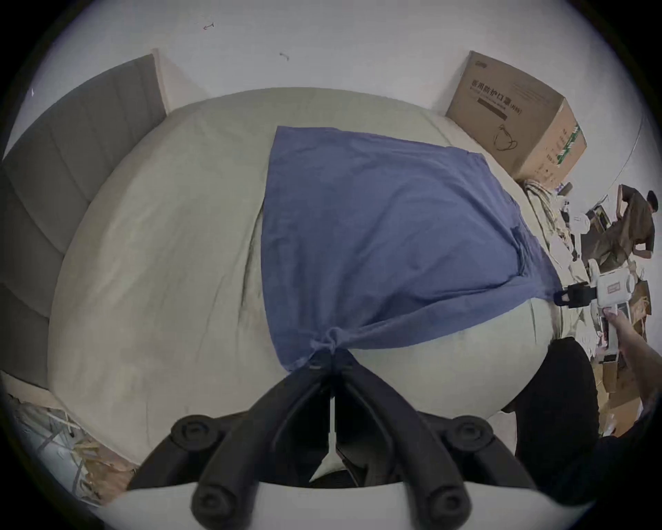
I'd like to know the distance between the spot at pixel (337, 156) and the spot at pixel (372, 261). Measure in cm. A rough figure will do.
Roughly 23 centimeters
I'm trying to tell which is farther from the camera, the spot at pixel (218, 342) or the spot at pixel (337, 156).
The spot at pixel (337, 156)
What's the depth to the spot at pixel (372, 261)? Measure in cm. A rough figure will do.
Roughly 23 centimeters
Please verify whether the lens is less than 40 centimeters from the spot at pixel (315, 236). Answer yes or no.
Yes
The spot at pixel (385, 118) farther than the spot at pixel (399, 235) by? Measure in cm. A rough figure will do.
Roughly 25 centimeters
